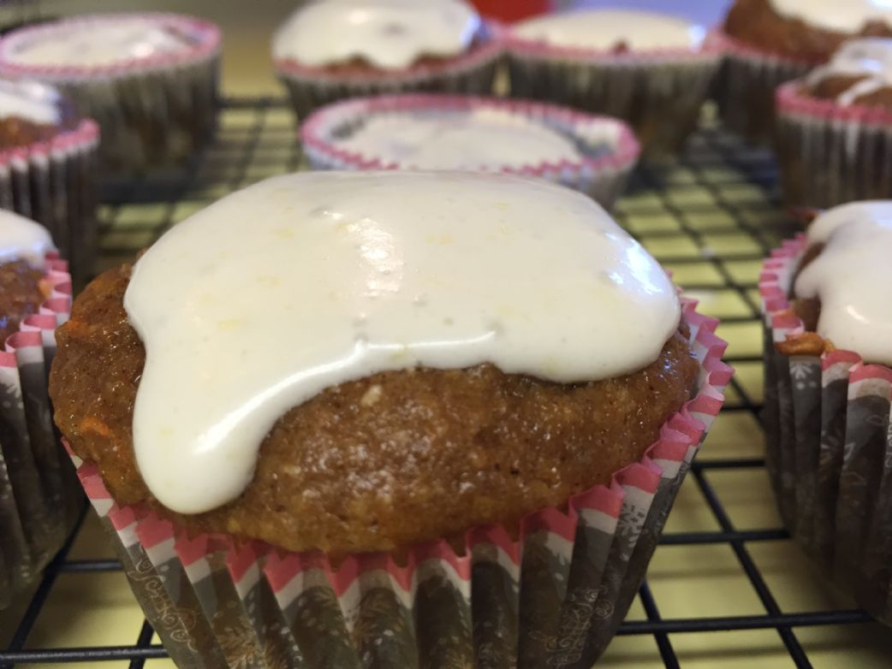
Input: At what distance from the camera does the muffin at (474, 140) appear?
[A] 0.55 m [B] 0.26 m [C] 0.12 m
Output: B
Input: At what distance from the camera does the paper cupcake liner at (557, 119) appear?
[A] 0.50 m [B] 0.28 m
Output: B
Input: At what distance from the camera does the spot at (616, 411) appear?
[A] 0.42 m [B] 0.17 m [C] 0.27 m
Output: B
